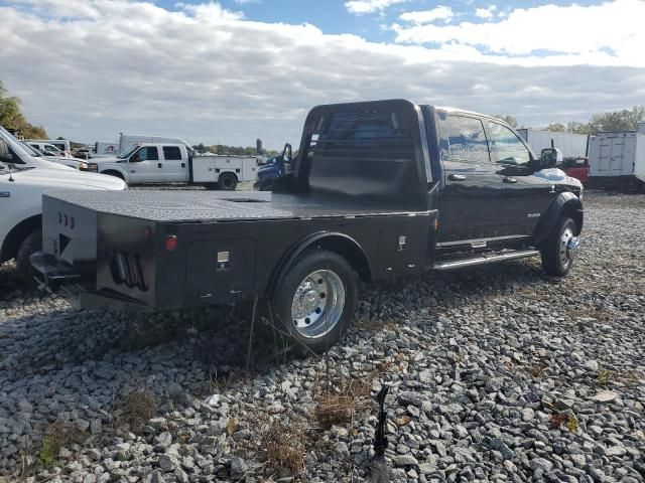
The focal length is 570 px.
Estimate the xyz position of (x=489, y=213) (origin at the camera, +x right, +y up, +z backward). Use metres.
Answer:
(1.95, 0.32, -6.70)

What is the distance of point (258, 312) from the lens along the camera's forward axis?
173 inches

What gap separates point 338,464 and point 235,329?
2.17m

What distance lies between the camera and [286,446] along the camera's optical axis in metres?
3.19

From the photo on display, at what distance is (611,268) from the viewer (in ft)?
28.7

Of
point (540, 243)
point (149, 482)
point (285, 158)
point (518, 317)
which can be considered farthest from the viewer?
point (285, 158)

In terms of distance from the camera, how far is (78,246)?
4293 millimetres

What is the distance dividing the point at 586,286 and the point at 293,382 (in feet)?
16.3

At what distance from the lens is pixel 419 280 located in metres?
7.16

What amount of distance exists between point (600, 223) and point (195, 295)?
13.9m

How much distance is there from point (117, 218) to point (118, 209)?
10.6 inches

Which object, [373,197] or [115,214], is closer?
[115,214]

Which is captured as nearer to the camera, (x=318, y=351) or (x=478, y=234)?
(x=318, y=351)

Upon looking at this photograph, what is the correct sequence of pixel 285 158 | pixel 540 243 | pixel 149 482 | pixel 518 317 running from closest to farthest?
pixel 149 482, pixel 518 317, pixel 540 243, pixel 285 158

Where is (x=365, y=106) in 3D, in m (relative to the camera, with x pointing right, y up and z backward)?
(0.47, 1.50, -6.36)

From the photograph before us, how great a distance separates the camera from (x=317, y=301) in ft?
15.4

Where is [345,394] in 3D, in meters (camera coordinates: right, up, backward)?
(0.15, -1.04, -3.90)

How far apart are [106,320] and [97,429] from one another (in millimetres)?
2111

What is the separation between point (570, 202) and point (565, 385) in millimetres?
4269

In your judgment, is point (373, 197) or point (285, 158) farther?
point (285, 158)

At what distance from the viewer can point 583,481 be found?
313 centimetres

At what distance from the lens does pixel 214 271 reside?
380 centimetres

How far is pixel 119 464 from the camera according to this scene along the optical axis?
10.2 ft
